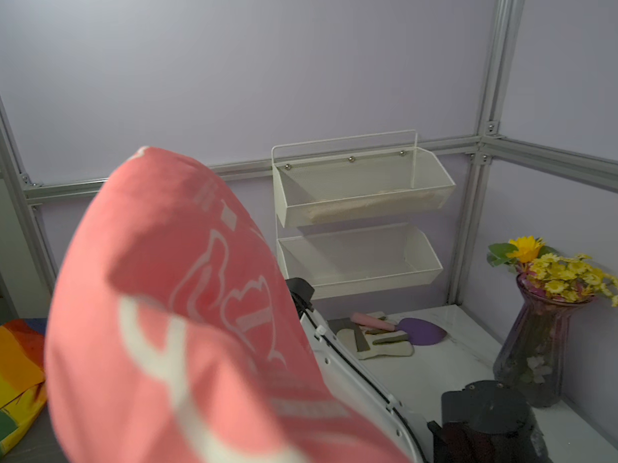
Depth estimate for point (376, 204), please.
approximately 0.728 meters
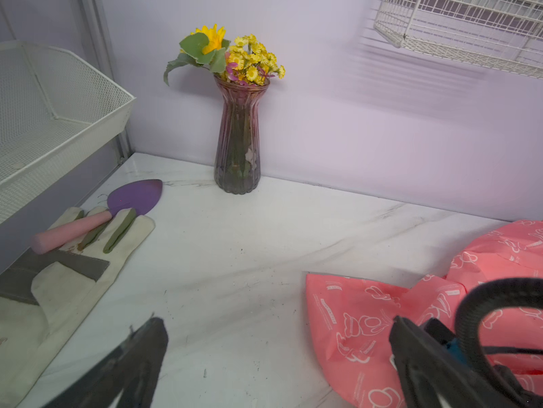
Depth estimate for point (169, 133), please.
approximately 0.563 meters
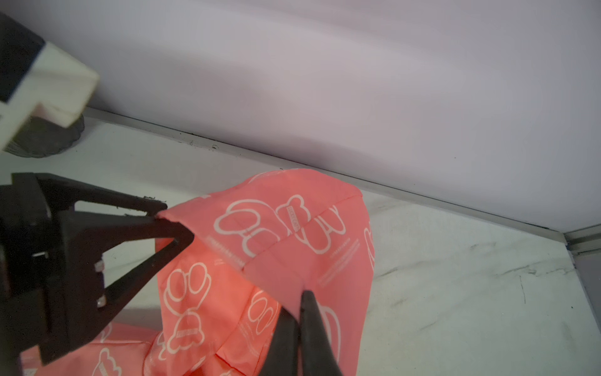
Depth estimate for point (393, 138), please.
approximately 0.312 meters
